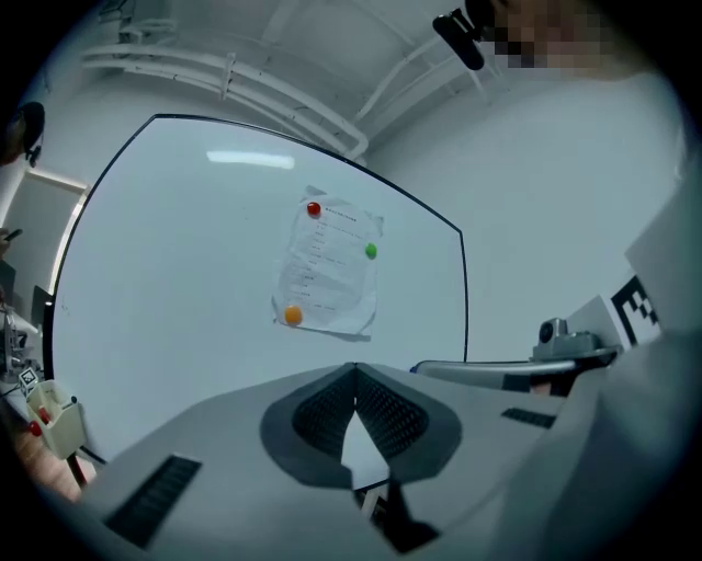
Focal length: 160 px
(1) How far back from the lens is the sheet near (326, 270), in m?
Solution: The sheet near (326, 270) sits about 0.322 meters away.
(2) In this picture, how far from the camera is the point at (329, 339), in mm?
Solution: Around 304 millimeters.
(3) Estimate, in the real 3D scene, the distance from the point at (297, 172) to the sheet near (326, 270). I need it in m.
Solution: I get 0.245 meters.
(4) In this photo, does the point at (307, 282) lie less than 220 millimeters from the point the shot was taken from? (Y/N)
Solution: N
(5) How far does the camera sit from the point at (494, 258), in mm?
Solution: Roughly 590 millimeters.
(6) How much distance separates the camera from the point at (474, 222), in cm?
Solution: 70.6 centimeters from the camera.
